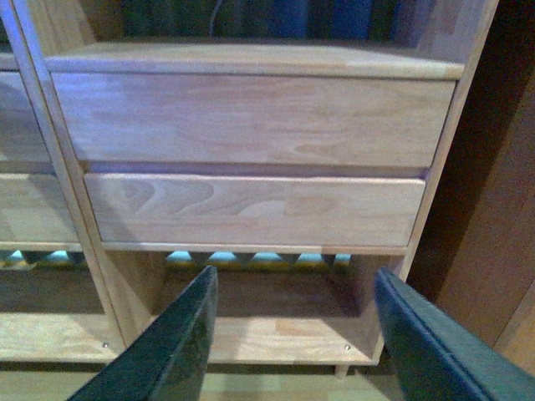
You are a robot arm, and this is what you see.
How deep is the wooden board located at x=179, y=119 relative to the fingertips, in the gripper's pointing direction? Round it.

Close to 15 in.

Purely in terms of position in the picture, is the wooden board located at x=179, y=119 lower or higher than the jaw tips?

The wooden board located at x=179, y=119 is higher in the picture.

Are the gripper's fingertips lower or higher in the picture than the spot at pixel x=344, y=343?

The gripper's fingertips are higher in the picture.

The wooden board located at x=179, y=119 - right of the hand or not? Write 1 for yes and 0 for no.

0

